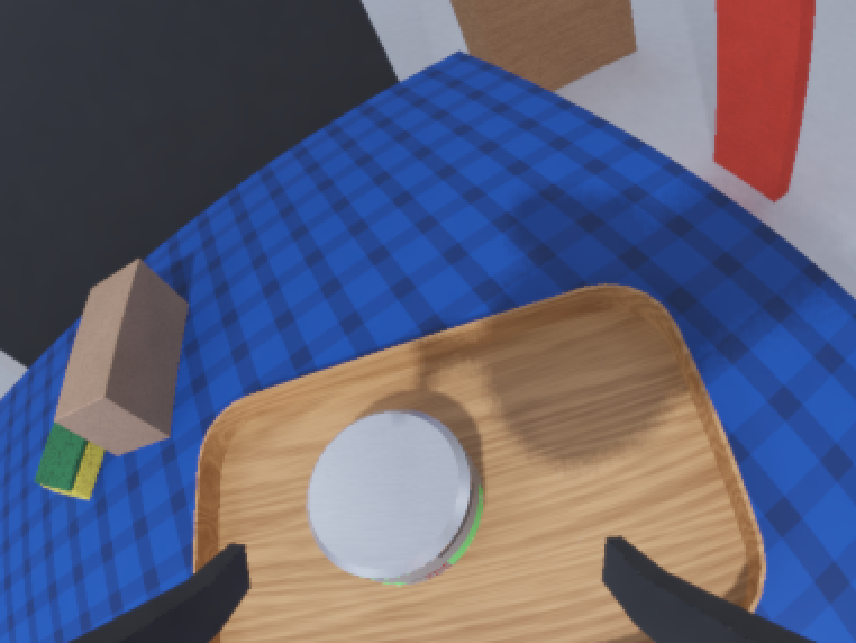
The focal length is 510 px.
left or right to line up w/ the sponge seen at (70,464)?

left

whats the distance to the can from the gripper fingers
(in centimeters) Just the number.

11.6

The box seen at (124,363) is to the right of the end effector, true? Reply YES or NO.

NO.

How much lateral travel brings the tool tip in line with the tray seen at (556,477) (centimeters)? Just the number. Count left as positive.

-6.5

If the gripper were to line up with the surface at (140,412), would it shift left or right?

left

In this image, how far are the gripper's fingertips from the surface at (623,295) (centimeters)? Just the number.

20.4

